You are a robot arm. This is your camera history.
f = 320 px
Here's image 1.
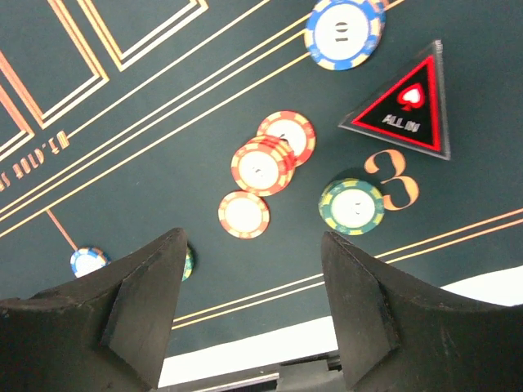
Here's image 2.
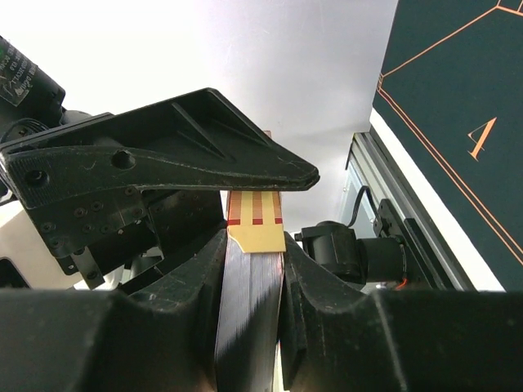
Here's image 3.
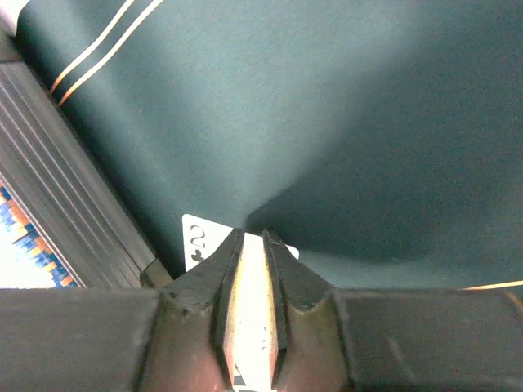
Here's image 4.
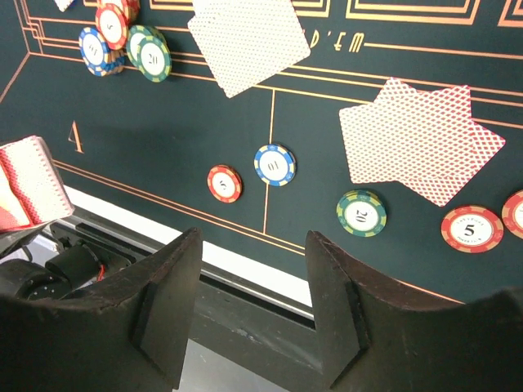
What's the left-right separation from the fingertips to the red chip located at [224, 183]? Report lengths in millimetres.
33 mm to the left
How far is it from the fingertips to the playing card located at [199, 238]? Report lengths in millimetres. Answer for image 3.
35 mm
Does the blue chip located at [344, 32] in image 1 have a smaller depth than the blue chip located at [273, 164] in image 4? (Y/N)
Y
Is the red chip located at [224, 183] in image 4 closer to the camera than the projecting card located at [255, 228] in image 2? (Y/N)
N
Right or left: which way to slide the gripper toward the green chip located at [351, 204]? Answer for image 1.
right
